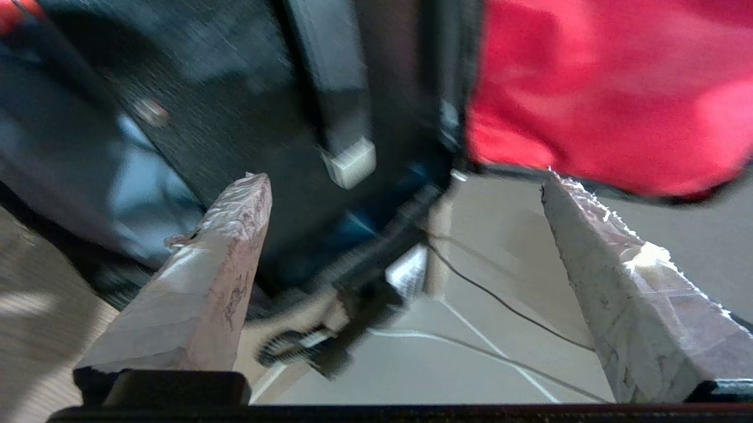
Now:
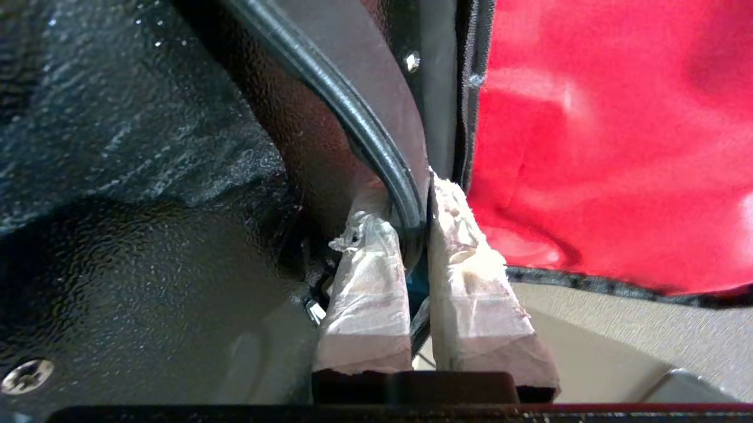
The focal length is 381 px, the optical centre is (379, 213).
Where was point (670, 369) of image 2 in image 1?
hidden
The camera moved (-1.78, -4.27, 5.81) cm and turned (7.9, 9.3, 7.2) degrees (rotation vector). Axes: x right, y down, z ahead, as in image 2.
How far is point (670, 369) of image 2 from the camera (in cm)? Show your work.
Same point in image 1: hidden, so can't triangulate
Depth ≈ 29.0 cm
